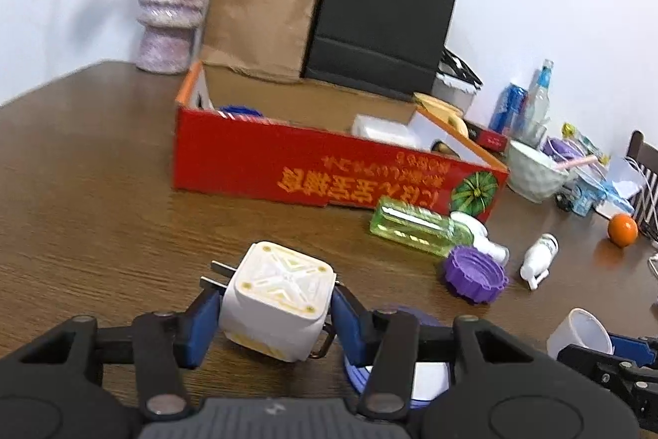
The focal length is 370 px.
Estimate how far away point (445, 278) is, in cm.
25.4
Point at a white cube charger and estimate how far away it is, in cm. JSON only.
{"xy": [278, 300], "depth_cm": 13.6}
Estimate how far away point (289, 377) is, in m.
0.167
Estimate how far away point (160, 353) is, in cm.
7.9
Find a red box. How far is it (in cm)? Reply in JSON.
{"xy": [328, 175], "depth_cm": 30.1}
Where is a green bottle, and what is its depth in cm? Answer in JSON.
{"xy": [416, 225], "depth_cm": 28.2}
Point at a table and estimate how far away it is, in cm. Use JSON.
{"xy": [29, 196], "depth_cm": 24.2}
